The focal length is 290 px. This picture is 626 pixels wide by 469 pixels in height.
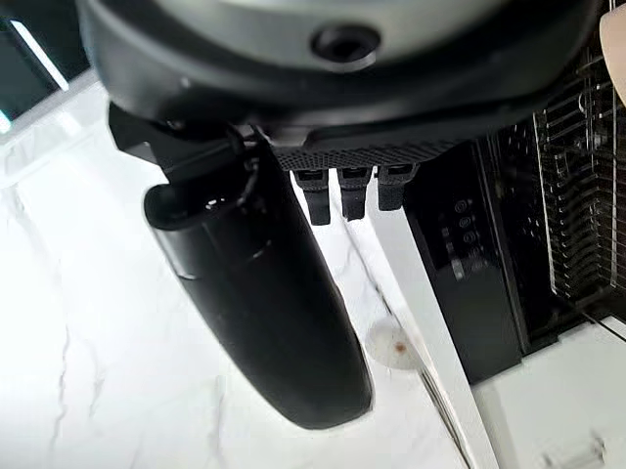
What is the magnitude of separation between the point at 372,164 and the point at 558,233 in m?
0.502

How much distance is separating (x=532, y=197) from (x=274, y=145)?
0.478 meters

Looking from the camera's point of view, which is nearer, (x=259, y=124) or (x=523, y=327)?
(x=259, y=124)

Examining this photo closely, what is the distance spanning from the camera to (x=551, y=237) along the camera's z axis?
448mm

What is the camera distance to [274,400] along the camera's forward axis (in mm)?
79

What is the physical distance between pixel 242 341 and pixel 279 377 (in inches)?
0.56

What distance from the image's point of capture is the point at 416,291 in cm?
38.3

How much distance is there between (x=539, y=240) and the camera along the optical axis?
17.56 inches

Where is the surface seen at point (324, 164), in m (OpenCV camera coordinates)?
(0.003, -0.024, 0.088)

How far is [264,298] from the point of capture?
0.063m

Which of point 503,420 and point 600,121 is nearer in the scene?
point 600,121

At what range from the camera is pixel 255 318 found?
65 millimetres

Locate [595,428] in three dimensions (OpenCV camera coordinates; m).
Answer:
(0.610, 0.401, 0.625)

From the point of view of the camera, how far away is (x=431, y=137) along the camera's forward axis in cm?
6.1

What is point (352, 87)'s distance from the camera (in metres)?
0.048

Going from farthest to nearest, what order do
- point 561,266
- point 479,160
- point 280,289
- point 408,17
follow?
point 561,266 > point 479,160 > point 280,289 > point 408,17

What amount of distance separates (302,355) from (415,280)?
333 mm
